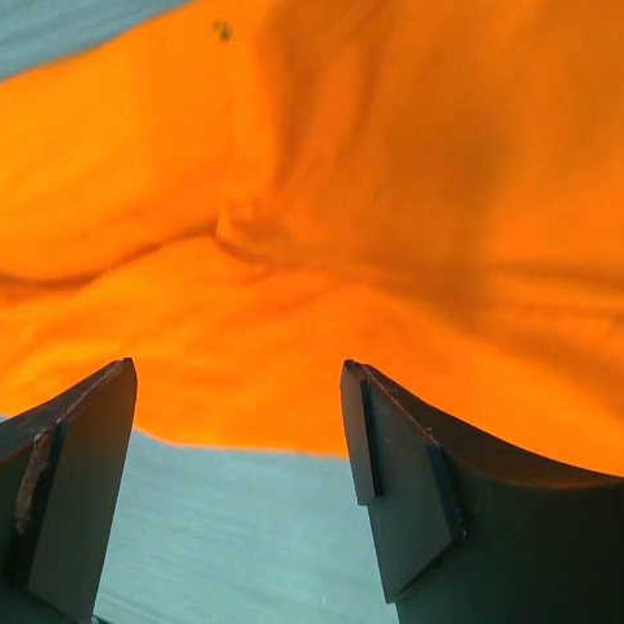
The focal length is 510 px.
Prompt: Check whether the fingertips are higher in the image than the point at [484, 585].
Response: Yes.

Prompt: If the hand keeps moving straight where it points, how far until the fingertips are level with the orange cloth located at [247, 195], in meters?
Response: Roughly 0.079 m.

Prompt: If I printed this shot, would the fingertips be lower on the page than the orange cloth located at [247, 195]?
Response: Yes.

